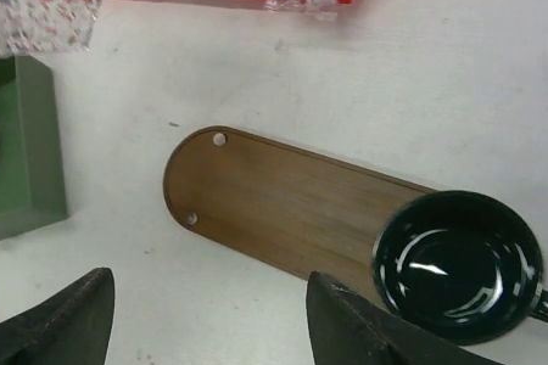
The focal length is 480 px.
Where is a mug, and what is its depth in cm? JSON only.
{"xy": [457, 258], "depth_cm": 33.7}
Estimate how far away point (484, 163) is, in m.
0.37
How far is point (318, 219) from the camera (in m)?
0.39
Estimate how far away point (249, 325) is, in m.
0.43
